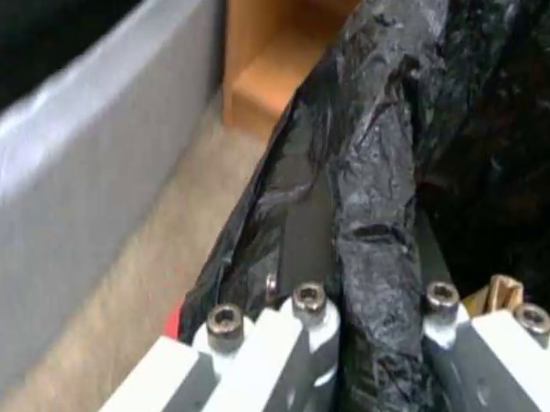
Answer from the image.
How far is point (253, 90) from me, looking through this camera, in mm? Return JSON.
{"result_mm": 645}
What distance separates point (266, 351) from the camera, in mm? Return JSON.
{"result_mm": 82}
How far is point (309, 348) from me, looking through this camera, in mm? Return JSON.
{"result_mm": 90}
